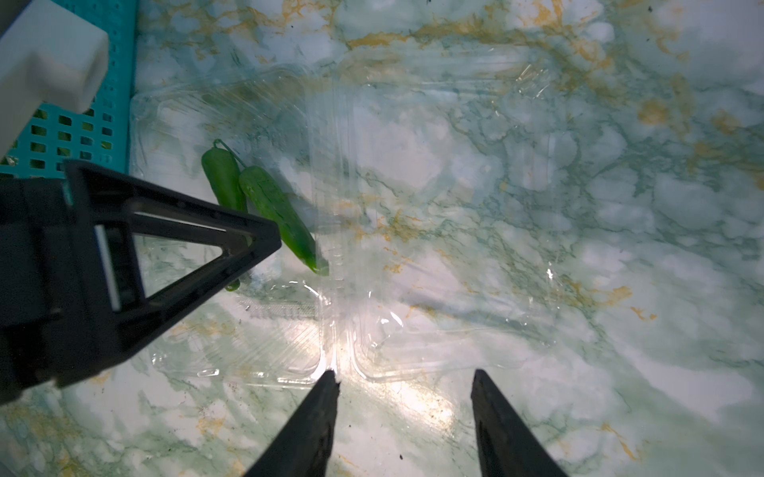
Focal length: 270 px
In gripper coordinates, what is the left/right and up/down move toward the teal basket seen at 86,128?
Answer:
25.0 centimetres left; 6.3 centimetres up
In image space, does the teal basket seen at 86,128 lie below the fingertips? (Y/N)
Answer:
N
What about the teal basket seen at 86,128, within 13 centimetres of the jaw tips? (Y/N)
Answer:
N
